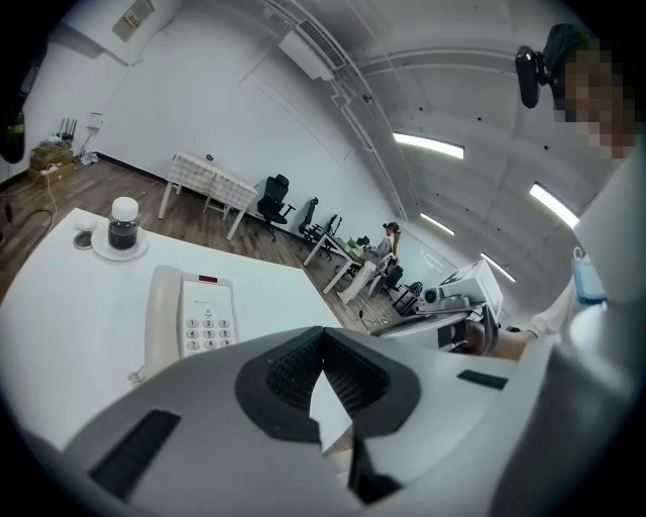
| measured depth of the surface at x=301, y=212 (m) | 3.57 |
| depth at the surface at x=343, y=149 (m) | 3.10 |
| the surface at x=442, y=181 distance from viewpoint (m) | 3.30 |
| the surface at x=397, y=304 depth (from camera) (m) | 4.93 |
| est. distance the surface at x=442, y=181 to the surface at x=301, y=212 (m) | 3.94 |
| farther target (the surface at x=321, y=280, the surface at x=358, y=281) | surface at x=321, y=280 |
